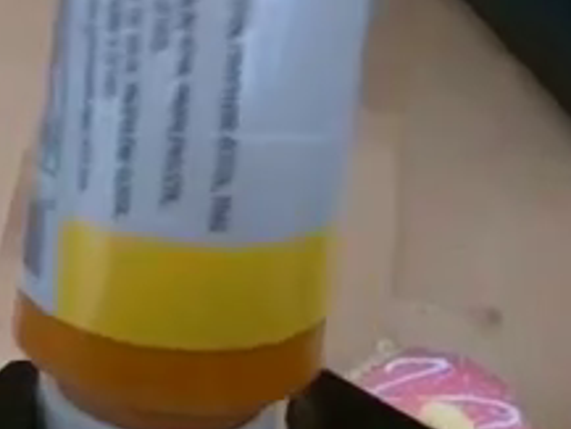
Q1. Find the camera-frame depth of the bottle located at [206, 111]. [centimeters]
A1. 8.0 centimeters

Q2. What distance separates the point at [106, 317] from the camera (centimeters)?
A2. 8.4 centimeters

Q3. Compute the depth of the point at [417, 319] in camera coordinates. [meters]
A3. 0.404 meters

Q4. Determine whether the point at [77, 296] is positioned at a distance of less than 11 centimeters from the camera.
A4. Yes

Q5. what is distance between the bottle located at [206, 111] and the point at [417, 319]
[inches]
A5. 13.2 inches

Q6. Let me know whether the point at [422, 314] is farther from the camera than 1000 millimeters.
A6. No

